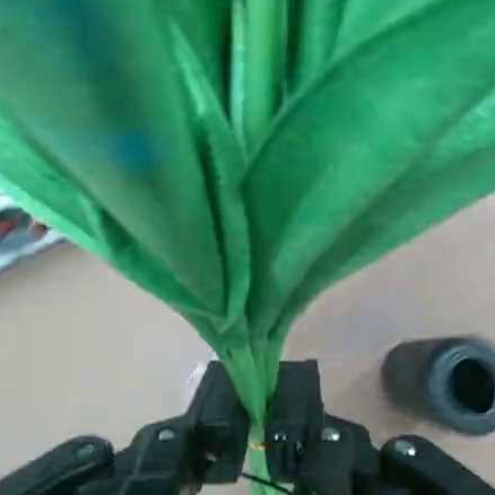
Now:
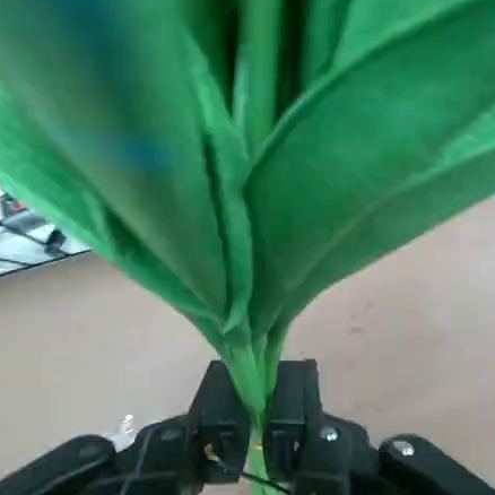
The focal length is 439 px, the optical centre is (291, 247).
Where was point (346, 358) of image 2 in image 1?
[414, 257]
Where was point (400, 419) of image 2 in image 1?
[477, 306]
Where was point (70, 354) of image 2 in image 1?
[147, 298]
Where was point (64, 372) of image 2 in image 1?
[146, 315]
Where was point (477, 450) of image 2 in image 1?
out of view
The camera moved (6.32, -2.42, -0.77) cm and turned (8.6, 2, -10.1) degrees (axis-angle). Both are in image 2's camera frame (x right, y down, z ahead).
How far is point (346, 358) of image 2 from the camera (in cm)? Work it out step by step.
Same point in image 1: (414, 257)
Lens distortion: small
With the camera's turn undone = (414, 257) rotated by (-8.6, -2, 10.1) degrees = (390, 343)
Disparity in x = 390 − 346 = 44 px
Pixels from centre = 390 − 291 = 99 px
Depth = (focal length × move right − pixels from centre × move ahead) / disparity = (439 × 6.32 − 99 × (-0.77)) / 44 = (2774.48 − (-76.23)) / 44 = 2850.71 / 44 = 64.8 cm
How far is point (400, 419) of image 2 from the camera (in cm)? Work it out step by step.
Same point in image 1: (477, 306)
Lens distortion: small
With the camera's turn undone = (477, 306) rotated by (-8.6, -2, 10.1) degrees = (446, 405)
Disparity in x = 446 − 400 = 46 px
Pixels from centre = 446 − 291 = 155 px
Depth = (focal length × move right − pixels from centre × move ahead) / disparity = (439 × 6.32 − 155 × (-0.77)) / 46 = (2774.48 − (-119.35)) / 46 = 2893.83 / 46 = 62.9 cm
